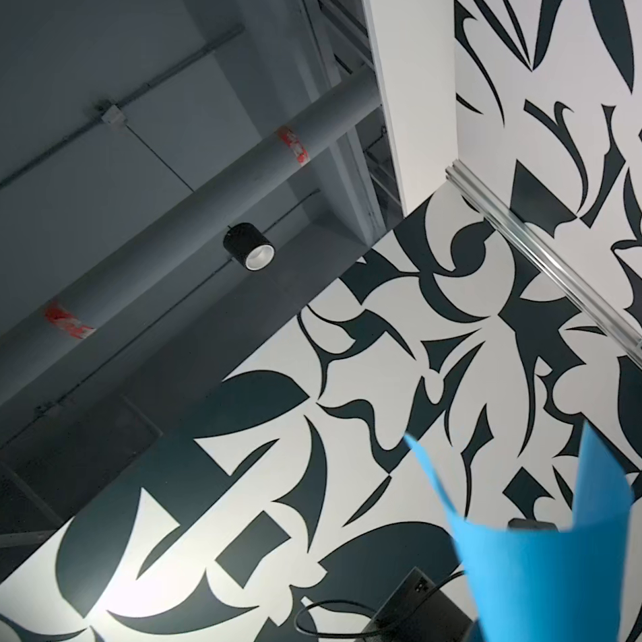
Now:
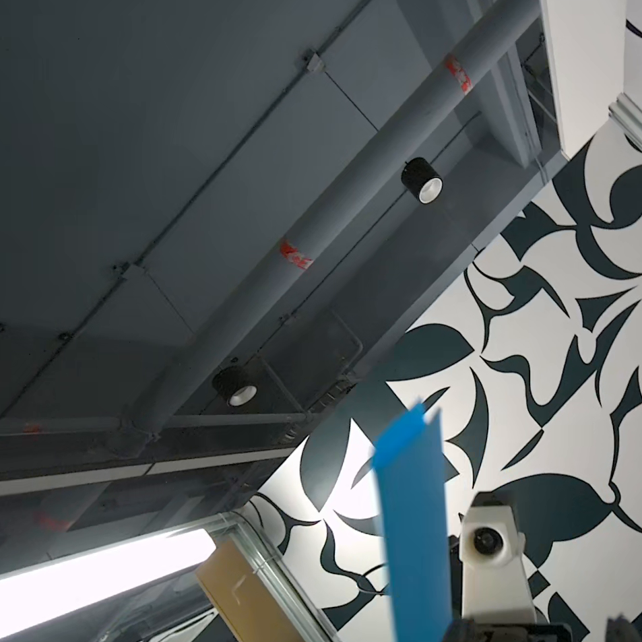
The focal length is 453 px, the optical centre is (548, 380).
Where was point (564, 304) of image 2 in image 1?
[409, 347]
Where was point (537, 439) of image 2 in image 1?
[384, 487]
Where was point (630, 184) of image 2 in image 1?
[469, 238]
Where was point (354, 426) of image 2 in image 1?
[146, 497]
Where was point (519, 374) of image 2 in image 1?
[362, 419]
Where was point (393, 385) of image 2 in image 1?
[203, 442]
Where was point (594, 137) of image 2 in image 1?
[433, 195]
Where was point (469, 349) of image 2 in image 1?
[304, 395]
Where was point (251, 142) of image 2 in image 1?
[10, 190]
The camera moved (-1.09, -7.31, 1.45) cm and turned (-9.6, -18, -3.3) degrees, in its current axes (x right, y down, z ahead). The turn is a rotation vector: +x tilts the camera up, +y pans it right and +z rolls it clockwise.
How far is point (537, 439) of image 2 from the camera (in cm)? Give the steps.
Same point in image 1: (384, 487)
Lens distortion: small, but non-square pixels can throw off triangulation
Depth: about 79.6 cm
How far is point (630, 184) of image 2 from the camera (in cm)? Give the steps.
Same point in image 1: (469, 238)
Lens distortion: small, but non-square pixels can throw off triangulation
Depth: about 78.8 cm
